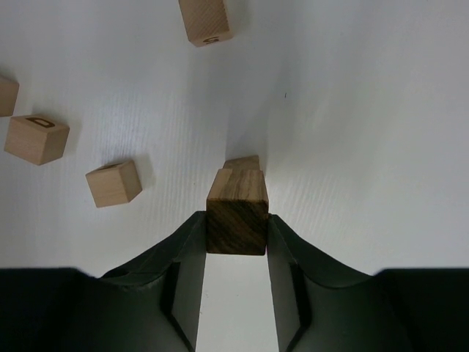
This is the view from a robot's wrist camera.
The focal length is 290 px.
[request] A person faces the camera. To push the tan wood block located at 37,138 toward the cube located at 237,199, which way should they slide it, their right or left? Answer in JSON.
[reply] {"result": "left"}
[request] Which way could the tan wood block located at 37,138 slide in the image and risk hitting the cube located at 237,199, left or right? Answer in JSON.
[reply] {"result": "right"}
